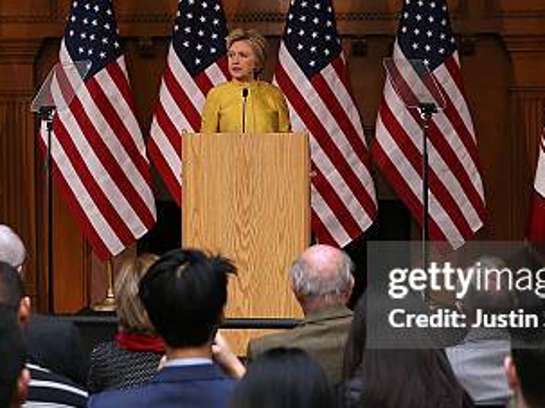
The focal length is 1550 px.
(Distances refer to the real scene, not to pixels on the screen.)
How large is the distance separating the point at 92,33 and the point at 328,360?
477 centimetres

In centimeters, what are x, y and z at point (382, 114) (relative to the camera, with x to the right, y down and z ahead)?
(60, -49, 849)

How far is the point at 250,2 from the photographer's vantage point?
905cm

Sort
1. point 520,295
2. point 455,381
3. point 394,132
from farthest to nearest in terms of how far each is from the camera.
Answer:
point 394,132 → point 520,295 → point 455,381

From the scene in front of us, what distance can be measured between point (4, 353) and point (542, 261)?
170 inches

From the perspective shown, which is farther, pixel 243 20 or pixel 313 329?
pixel 243 20

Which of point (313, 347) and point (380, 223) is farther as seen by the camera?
point (380, 223)

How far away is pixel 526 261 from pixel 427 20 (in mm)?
2879

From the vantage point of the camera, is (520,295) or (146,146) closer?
(520,295)

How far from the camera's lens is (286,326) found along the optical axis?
5044 millimetres

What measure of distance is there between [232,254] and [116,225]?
2468 millimetres

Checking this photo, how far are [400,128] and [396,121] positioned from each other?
0.04 metres

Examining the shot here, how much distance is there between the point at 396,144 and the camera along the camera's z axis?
845 centimetres

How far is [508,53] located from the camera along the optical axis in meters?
9.03

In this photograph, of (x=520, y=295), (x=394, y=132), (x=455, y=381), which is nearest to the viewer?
(x=455, y=381)

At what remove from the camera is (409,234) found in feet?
30.7

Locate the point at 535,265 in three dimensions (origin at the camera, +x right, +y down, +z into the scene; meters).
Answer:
(1.02, 0.24, 6.04)

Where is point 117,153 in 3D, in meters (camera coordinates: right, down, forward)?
(-0.85, -0.28, 8.50)

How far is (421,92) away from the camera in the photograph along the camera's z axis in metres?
8.08

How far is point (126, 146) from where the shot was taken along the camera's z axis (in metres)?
8.52

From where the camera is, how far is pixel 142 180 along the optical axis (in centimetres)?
857

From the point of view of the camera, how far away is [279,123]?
291 inches

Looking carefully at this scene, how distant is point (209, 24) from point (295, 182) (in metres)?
2.54
